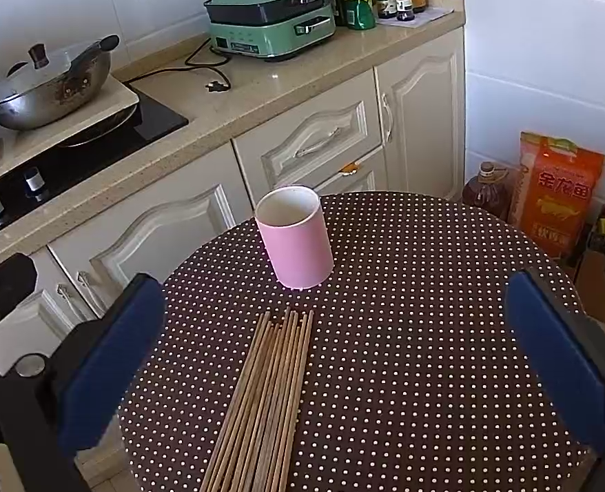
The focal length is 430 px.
How far away does the spot at [477, 424] sit from the point where this was shot? Tell me briefly.
36.1 centimeters from the camera.
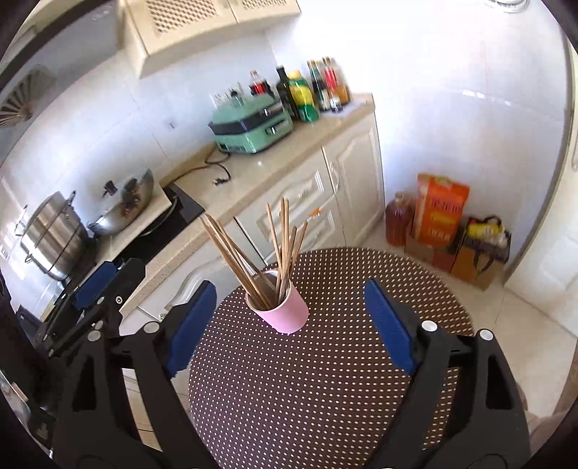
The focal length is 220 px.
How far away does the spot at [221, 242] sit from the point where this was shot? Tell me briefly.
34.3 centimeters from the camera.
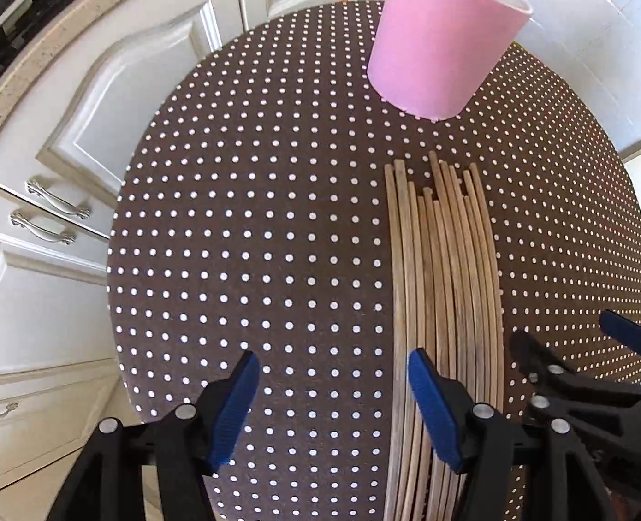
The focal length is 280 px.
How far away does the spot at [404, 232] sit from the point where this was shot? Tell me briefly.
16.1 centimeters from the camera.
